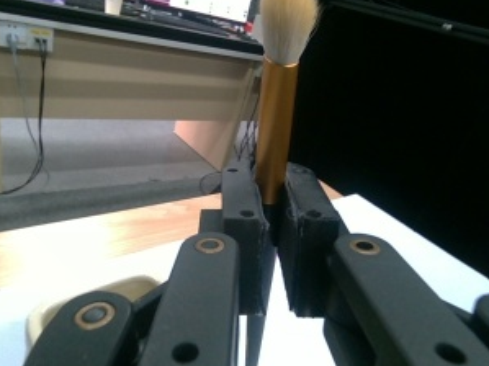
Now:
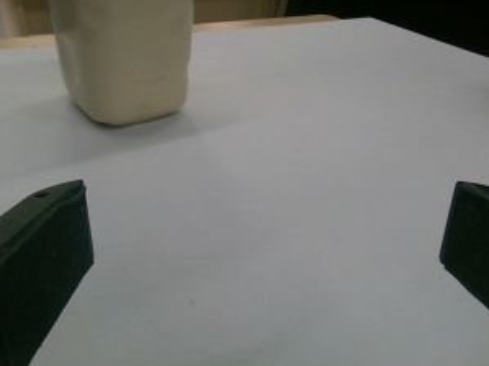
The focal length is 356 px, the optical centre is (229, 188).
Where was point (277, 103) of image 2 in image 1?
out of view
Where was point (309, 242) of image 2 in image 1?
out of view
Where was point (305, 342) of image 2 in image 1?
out of view
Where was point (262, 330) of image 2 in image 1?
out of view
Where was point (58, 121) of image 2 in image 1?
out of view
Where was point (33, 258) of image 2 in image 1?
on the gripper
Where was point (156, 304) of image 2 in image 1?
out of view
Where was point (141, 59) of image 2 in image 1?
out of view
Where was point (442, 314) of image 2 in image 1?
out of view
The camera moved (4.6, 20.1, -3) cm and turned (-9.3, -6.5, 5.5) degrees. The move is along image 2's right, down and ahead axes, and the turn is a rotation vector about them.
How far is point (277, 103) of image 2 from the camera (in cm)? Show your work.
In image 1: out of view, so can't triangulate
Depth by eye ≈ 33.8 cm
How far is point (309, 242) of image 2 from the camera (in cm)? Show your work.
In image 1: out of view, so can't triangulate
Depth by eye ≈ 20.3 cm
